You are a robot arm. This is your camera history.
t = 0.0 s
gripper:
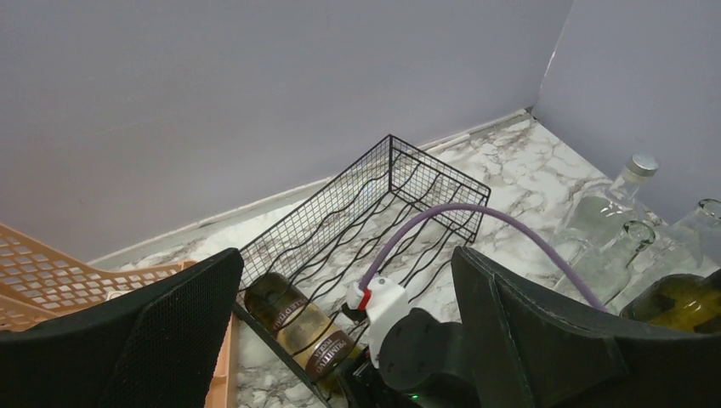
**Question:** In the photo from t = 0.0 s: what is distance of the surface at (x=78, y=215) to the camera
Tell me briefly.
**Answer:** About 0.591 meters from the camera.

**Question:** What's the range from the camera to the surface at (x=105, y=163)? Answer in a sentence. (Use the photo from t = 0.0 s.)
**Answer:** I'd say 0.551 meters.

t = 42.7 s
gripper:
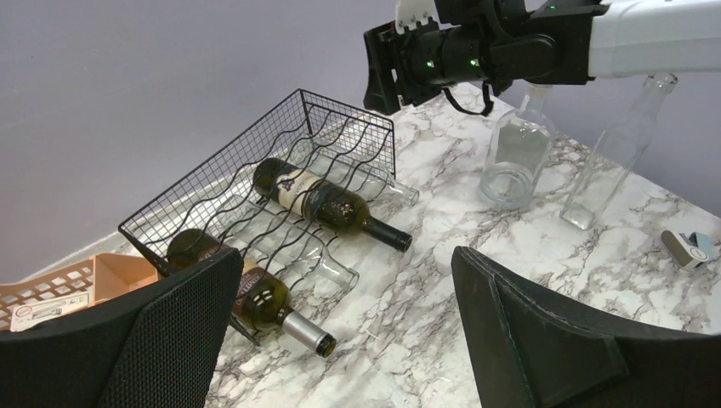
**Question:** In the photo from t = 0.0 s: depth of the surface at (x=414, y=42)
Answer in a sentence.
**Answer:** I'd estimate 0.644 meters.

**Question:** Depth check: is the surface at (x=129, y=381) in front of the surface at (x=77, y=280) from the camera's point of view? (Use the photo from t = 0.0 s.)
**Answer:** Yes.

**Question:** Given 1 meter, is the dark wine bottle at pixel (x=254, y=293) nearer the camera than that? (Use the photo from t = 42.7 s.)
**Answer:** Yes.

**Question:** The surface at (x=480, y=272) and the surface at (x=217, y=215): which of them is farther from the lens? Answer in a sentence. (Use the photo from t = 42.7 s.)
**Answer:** The farther one is the surface at (x=217, y=215).

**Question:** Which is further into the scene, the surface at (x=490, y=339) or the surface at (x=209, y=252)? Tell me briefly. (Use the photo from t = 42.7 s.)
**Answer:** Probably the surface at (x=209, y=252).

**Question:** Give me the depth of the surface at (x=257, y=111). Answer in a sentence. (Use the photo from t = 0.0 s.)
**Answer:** Its depth is about 0.603 meters.

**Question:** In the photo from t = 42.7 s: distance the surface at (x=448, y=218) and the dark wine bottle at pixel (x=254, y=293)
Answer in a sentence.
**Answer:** I'd say 0.341 meters.

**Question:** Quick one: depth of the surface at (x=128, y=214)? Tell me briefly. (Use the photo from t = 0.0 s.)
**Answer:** About 0.631 meters.

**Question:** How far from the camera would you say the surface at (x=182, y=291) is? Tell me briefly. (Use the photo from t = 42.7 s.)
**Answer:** Estimated at 0.100 meters.

